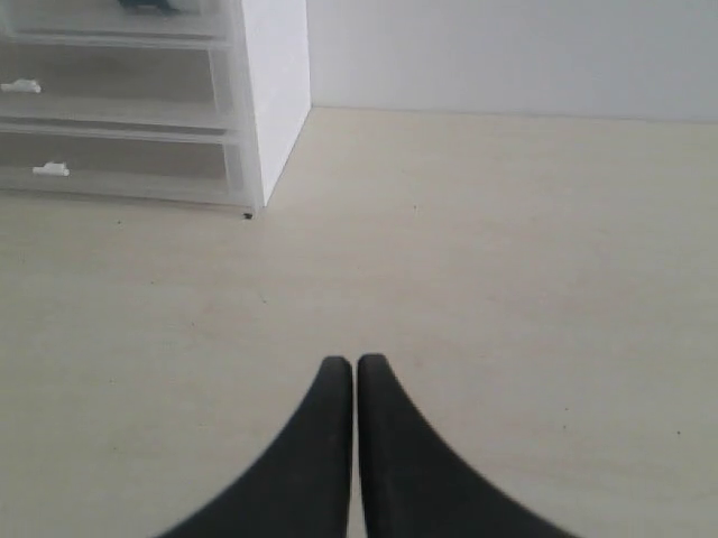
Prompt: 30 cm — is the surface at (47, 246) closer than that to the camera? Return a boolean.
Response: false

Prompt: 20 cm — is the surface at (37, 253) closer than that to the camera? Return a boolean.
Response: false

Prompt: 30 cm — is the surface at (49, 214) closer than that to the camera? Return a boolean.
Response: false

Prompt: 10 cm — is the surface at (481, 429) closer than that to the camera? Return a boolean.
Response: false

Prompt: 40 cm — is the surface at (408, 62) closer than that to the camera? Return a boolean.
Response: false

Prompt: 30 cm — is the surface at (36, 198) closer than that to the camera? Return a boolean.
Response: false

